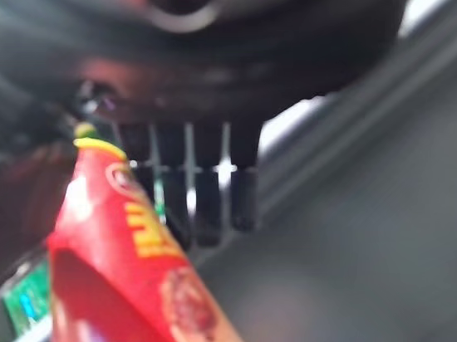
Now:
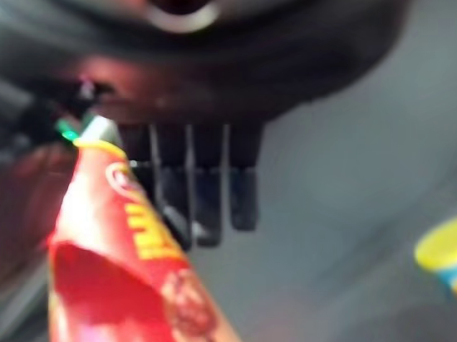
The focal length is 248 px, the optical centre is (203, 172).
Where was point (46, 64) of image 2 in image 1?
on the gripper
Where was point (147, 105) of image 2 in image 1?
on the gripper
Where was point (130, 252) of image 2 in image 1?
moved
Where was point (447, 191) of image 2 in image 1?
out of view
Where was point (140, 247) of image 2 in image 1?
moved
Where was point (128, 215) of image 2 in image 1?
moved
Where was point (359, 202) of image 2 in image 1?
out of view
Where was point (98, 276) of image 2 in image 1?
moved
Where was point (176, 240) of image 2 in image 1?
on the gripper
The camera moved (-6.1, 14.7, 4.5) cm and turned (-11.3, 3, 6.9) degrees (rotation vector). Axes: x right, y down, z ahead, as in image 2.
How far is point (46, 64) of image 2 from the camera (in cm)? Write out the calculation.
Same point in image 1: it moves with the camera, so can't triangulate
Depth by eye ≈ 5.2 cm
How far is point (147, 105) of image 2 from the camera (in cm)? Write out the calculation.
Same point in image 1: it moves with the camera, so can't triangulate
Depth by eye ≈ 7.2 cm
